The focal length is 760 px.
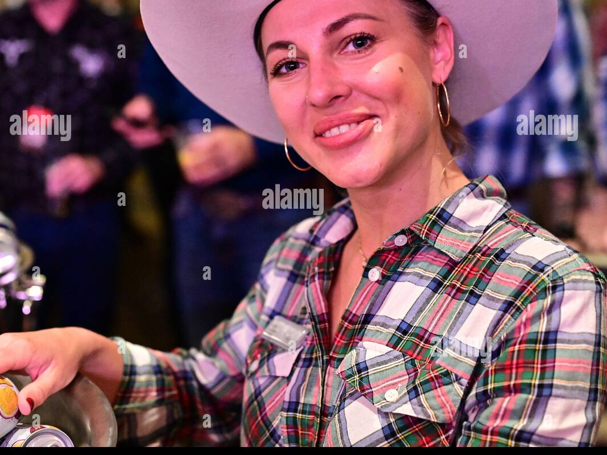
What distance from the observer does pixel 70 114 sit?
256 centimetres

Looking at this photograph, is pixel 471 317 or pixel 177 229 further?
pixel 177 229

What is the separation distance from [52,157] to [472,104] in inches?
66.3

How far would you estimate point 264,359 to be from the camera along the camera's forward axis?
1.24 meters

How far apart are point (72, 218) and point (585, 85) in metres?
1.76

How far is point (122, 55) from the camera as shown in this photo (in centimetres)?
258

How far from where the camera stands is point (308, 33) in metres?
1.09

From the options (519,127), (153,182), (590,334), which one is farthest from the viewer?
(153,182)

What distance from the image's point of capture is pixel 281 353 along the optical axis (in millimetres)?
1213

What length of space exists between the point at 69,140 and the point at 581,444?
6.86ft

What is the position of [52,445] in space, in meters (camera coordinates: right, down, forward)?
(-0.31, 0.27, 0.95)

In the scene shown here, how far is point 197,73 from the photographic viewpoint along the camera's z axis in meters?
1.37

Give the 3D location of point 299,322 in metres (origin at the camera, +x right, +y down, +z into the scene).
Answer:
(-0.01, 0.15, 1.24)

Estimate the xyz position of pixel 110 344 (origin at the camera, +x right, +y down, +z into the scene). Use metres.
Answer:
(-0.32, 0.19, 1.24)

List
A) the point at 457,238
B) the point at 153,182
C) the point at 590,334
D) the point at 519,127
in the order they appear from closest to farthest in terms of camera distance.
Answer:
the point at 590,334
the point at 457,238
the point at 519,127
the point at 153,182

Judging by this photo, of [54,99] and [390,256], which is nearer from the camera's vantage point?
[390,256]

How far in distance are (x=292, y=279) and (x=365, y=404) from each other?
0.32 metres

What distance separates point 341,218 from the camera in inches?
52.3

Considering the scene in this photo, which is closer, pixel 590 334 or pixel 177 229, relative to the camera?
pixel 590 334

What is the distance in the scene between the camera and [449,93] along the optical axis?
1.31 metres

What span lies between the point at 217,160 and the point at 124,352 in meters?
1.16

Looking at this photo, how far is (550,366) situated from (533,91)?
1.68 m

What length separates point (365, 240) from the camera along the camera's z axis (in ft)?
4.05
